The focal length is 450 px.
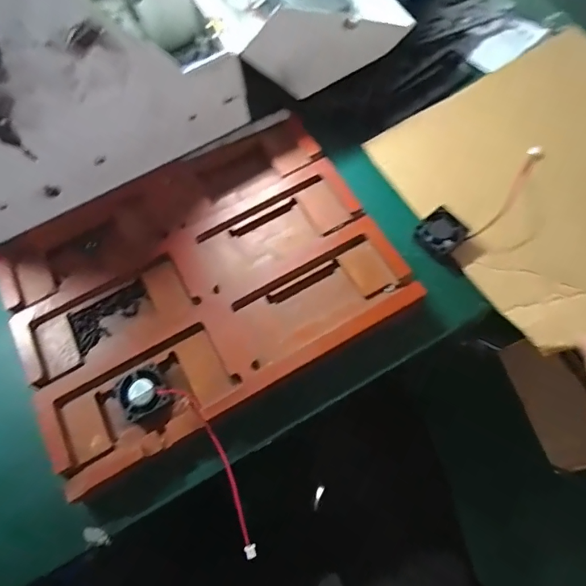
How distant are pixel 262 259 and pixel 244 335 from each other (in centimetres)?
8.2

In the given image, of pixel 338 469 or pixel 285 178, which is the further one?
pixel 338 469

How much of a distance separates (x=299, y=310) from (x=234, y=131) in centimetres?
21.8

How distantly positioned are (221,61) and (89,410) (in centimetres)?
33.6

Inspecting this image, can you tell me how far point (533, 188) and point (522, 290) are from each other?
11.9 centimetres

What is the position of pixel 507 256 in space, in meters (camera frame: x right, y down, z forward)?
(0.210, -0.036, 0.436)

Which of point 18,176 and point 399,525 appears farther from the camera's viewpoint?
point 399,525

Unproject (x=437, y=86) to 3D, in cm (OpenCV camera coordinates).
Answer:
(17.3, -24.8, 52.9)

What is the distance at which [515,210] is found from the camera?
451 mm

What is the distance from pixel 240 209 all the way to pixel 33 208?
0.672 feet

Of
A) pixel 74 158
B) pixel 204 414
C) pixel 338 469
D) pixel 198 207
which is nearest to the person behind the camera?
pixel 204 414

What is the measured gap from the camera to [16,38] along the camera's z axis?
0.31 m

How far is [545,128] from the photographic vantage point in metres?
0.49

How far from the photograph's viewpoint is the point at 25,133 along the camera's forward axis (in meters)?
0.37

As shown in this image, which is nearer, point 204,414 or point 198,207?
point 204,414

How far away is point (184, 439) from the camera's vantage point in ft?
1.30

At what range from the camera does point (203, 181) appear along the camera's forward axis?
0.48 m

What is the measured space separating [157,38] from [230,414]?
36.3 cm

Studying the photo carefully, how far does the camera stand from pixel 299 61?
45.5 centimetres

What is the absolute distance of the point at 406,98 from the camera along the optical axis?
1.700 feet

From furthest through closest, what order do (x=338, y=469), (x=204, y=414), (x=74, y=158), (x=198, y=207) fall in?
(x=338, y=469)
(x=198, y=207)
(x=74, y=158)
(x=204, y=414)

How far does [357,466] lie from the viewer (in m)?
0.54

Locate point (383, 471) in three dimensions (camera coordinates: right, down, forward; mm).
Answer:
(107, 209, 530)
